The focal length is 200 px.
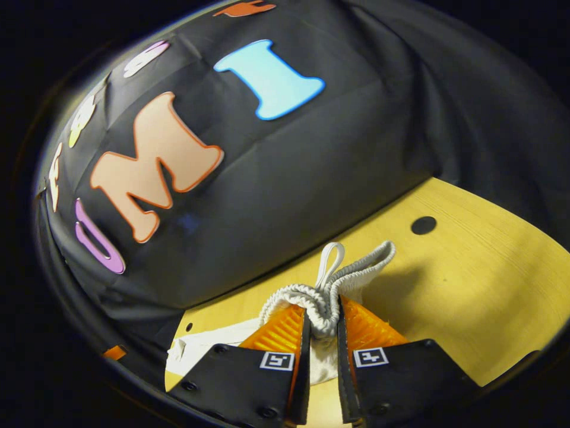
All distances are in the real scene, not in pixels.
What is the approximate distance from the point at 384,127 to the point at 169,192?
1.789ft

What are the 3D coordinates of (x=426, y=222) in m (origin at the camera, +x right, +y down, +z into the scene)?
(0.284, 0.017, 0.310)

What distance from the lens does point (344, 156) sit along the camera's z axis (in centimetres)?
38.4

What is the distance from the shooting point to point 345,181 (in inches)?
15.99

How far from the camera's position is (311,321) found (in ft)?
0.327

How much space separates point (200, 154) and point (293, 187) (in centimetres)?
23.4

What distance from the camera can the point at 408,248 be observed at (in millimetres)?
293

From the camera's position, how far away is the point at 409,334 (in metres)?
0.163

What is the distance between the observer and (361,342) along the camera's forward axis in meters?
0.070

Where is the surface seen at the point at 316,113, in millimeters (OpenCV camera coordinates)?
(57, -245, 352)

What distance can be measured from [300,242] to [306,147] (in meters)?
0.258

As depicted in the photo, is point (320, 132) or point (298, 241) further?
point (298, 241)

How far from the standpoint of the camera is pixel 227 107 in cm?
35.0

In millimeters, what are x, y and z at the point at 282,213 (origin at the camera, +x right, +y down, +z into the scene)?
(-5, -2, 437)

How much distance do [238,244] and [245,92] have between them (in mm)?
415

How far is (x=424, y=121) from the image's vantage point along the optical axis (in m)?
0.348

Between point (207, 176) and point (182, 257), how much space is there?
287mm

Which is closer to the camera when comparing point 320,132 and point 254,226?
point 320,132

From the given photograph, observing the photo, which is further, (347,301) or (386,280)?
(386,280)

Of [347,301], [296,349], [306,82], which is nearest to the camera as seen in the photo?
[296,349]

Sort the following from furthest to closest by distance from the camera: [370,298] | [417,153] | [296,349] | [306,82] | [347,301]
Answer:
[417,153] > [306,82] > [370,298] > [347,301] > [296,349]

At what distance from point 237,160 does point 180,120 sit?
198 mm

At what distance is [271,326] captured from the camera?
0.095 m
